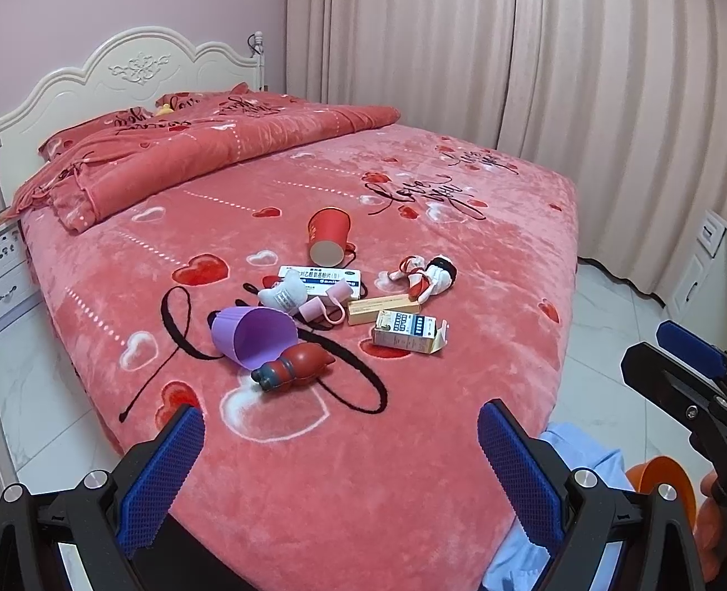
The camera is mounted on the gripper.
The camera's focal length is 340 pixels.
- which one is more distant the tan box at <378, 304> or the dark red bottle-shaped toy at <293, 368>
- the tan box
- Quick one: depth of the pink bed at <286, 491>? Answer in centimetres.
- 23.9 centimetres
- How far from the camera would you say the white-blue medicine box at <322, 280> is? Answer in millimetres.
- 455 millimetres
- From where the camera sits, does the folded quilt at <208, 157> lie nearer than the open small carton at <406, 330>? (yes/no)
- no
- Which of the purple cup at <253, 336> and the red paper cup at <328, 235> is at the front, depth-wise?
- the purple cup
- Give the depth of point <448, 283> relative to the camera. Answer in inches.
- 18.5 inches
